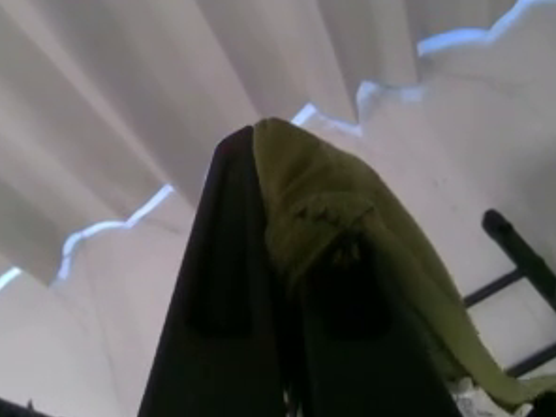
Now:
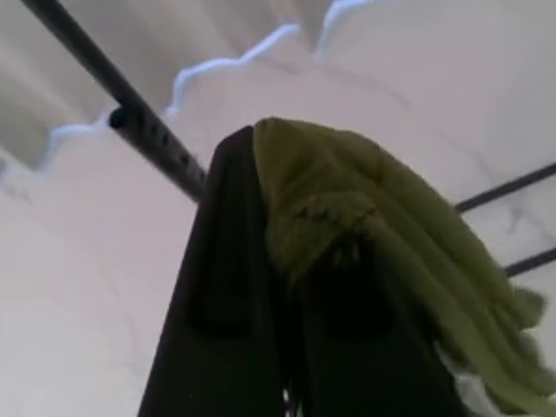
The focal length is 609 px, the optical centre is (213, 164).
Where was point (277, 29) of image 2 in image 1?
[160, 190]
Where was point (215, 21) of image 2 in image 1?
[94, 190]
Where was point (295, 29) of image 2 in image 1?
[175, 192]
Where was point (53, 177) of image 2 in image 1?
out of view
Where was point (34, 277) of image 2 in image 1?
out of view
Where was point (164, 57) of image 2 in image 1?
[49, 226]
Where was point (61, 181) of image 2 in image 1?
out of view
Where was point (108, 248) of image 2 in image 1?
out of view
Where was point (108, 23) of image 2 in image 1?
out of view
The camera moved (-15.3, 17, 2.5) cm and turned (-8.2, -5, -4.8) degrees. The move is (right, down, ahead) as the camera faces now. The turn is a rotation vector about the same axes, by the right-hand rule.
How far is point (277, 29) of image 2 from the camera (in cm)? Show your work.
In image 1: (160, 190)
Lens distortion: small
With the camera's turn undone = (160, 190) rotated by (8.2, 5, 4.8) degrees = (215, 100)
Shift in y = 100 - 29 = 71 px
Pixels from centre = 100 - 164 = -64 px
Depth = (focal length × move down - pixels from centre × move ahead) / shift = (609 × 17 - (-64) × 2.5) / 71 = (10353 - (-160)) / 71 = 10513 / 71 = 148.1 cm
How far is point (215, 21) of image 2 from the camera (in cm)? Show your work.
In image 1: (94, 190)
Lens distortion: small
With the camera's turn undone = (94, 190) rotated by (8.2, 5, 4.8) degrees = (150, 95)
Shift in y = 95 - 21 = 74 px
Pixels from centre = 95 - 164 = -69 px
Depth = (focal length × move down - pixels from centre × move ahead) / shift = (609 × 17 - (-69) × 2.5) / 74 = (10353 - (-172.5)) / 74 = 10525.5 / 74 = 142.2 cm
